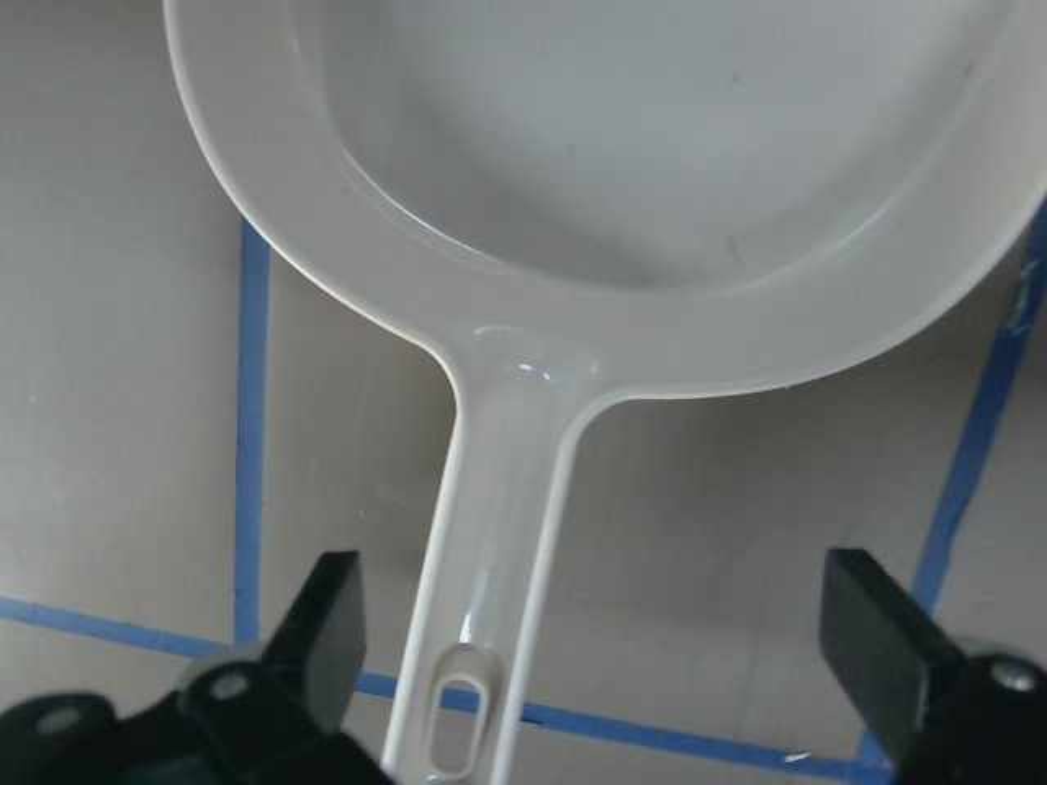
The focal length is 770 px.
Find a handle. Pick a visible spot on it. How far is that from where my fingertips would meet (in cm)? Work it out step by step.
Where the fingertips would meet: at (591, 575), depth ≈ 15.9 cm
Handle: at (525, 393), depth ≈ 21.4 cm
Forward = object depth − fingertip depth = 21.4 − 15.9 = 5.5 cm
Right of the fingertips ≈ -1.4 cm
Down from the fingertips ≈ -3.8 cm
Straight-line distance = √(forward² + right² + down²) = √(5.5² + (-1.4)² + (-3.8)²) = 6.8 cm
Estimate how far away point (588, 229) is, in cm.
23.3
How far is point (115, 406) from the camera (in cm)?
26.9
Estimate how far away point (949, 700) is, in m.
0.085
